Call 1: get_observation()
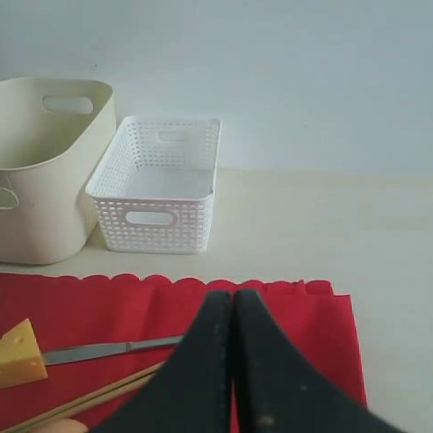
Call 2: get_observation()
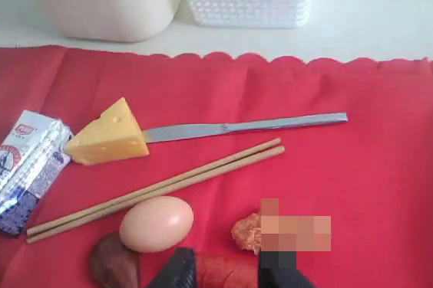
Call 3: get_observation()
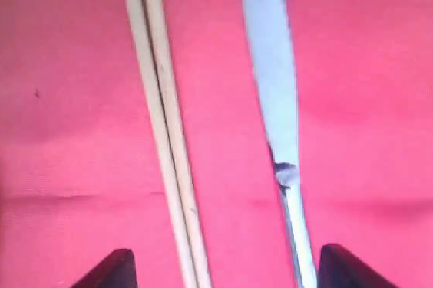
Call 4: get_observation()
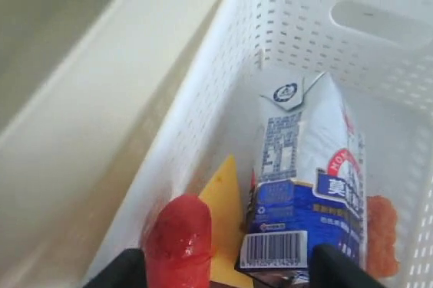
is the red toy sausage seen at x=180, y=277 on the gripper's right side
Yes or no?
no
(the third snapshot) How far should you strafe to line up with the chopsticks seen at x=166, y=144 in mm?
left: 26 mm
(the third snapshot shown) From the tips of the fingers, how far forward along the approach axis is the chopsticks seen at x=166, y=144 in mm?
59 mm
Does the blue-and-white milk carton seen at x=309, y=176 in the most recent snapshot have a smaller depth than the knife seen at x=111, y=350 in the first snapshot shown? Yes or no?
yes
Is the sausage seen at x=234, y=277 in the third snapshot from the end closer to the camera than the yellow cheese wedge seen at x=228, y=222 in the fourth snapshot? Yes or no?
no
